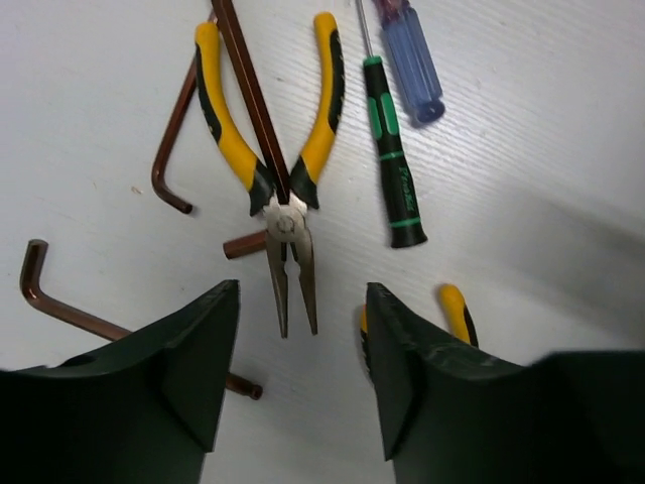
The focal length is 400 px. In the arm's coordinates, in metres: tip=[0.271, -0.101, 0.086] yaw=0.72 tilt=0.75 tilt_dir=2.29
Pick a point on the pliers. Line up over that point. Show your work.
Pliers: at (287, 229)
Going straight down, the gripper lands at: (306, 262)
Offset right in the picture ≈ -0.010 m
Offset up in the picture ≈ 0.018 m
Picture right, in the arm's axes = (cos(yaw), sin(yaw)) = (cos(0.72), sin(0.72)) = (0.752, 0.659)
Picture up, in the arm's axes = (-sin(yaw), cos(yaw)) = (-0.659, 0.752)
Move = offset right × picture right + offset up × picture up = -0.010 × (0.752, 0.659) + 0.018 × (-0.659, 0.752) = (-0.019, 0.007) m
Goal = tip + move = (0.271, -0.101) + (-0.019, 0.007) = (0.252, -0.094) m
Distance to move = √((-0.019)² + 0.007²) = 0.02025 m
Lined up before the move (within 0.02 m)? 0.02025 ≥ 0.02, so no
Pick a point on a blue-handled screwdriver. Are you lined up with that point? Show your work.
Blue-handled screwdriver: at (399, 19)
Going straight down, the gripper lands at: (306, 262)
Offset right in the picture ≈ 0.045 m
Offset up in the picture ≈ 0.120 m
Picture right, in the arm's axes = (cos(yaw), sin(yaw)) = (cos(0.72), sin(0.72)) = (0.752, 0.659)
Picture up, in the arm's axes = (-sin(yaw), cos(yaw)) = (-0.659, 0.752)
Move = offset right × picture right + offset up × picture up = 0.045 × (0.752, 0.659) + 0.120 × (-0.659, 0.752) = (-0.045, 0.120) m
Goal = tip + move = (0.271, -0.101) + (-0.045, 0.120) = (0.226, 0.019) m
Distance to move = √((-0.045)² + 0.120²) = 0.128 m
Lined up (within 0.02 m)? 0.128 ≥ 0.02, so no
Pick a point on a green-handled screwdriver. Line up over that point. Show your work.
Green-handled screwdriver: at (399, 196)
Going straight down, the gripper lands at: (306, 262)
Offset right in the picture ≈ 0.047 m
Offset up in the picture ≈ 0.034 m
Picture right, in the arm's axes = (cos(yaw), sin(yaw)) = (cos(0.72), sin(0.72)) = (0.752, 0.659)
Picture up, in the arm's axes = (-sin(yaw), cos(yaw)) = (-0.659, 0.752)
Move = offset right × picture right + offset up × picture up = 0.047 × (0.752, 0.659) + 0.034 × (-0.659, 0.752) = (0.013, 0.057) m
Goal = tip + move = (0.271, -0.101) + (0.013, 0.057) = (0.284, -0.044) m
Distance to move = √(0.013² + 0.057²) = 0.058 m
Lined up before the move (within 0.02 m)? 0.058 ≥ 0.02, so no
